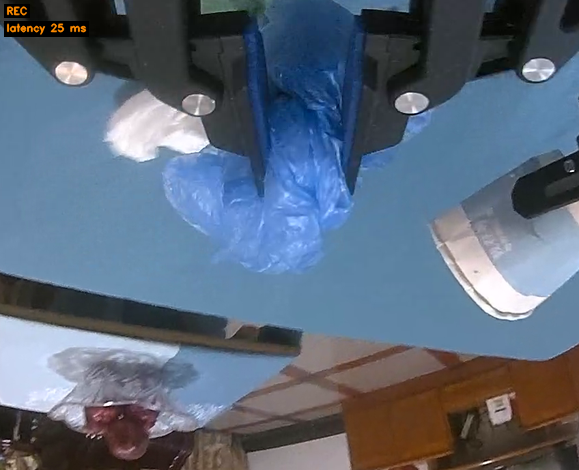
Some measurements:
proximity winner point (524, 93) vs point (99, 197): Point (524, 93).
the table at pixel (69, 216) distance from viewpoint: 0.351 m.
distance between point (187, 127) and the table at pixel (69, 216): 0.178 m.
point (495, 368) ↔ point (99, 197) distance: 2.704 m.
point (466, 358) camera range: 2.419 m.
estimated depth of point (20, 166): 0.293 m.
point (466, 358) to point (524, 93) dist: 2.500 m.
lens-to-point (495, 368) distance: 2.398 m.
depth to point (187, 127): 0.250 m.
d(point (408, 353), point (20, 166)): 2.266 m.
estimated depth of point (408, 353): 2.242 m.
